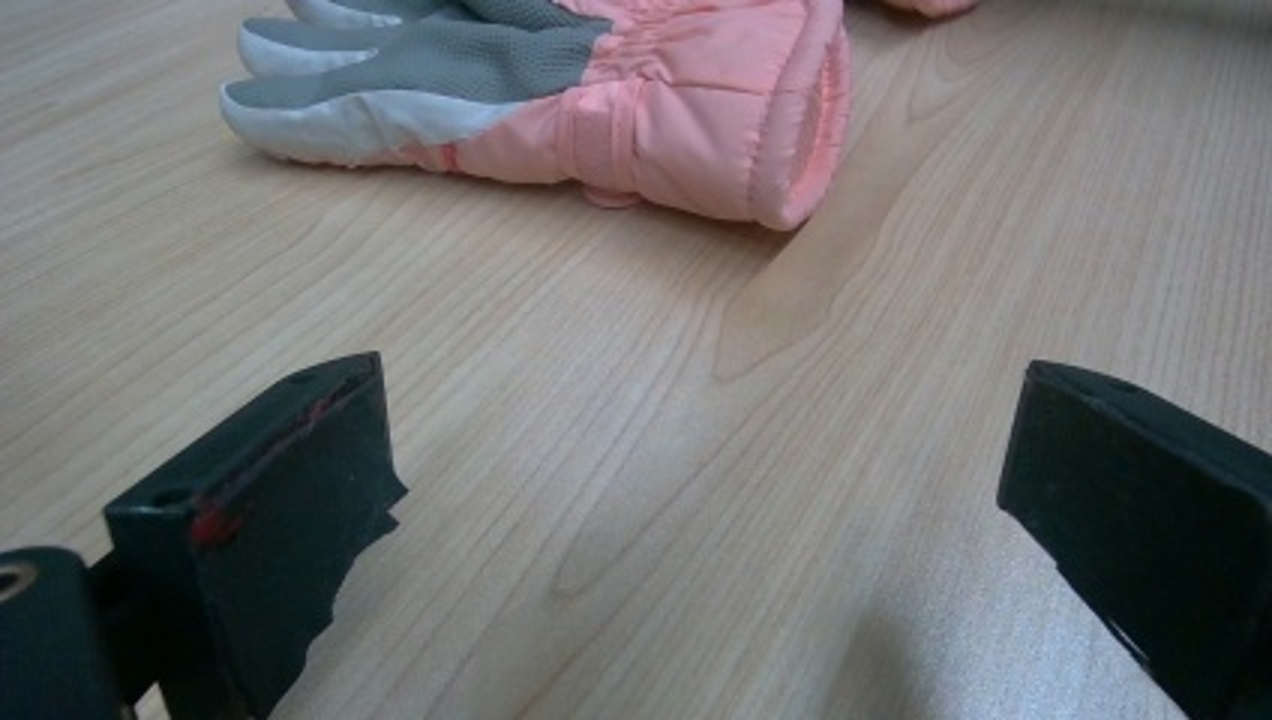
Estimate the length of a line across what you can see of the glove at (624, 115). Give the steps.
True size ≈ 18.9 cm
Endpoints: (226, 115), (844, 115)
Size in the image = 844 - 226 = 618 px
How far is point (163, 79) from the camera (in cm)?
26.0
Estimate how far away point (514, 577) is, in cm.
12.0
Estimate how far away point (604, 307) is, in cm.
16.5
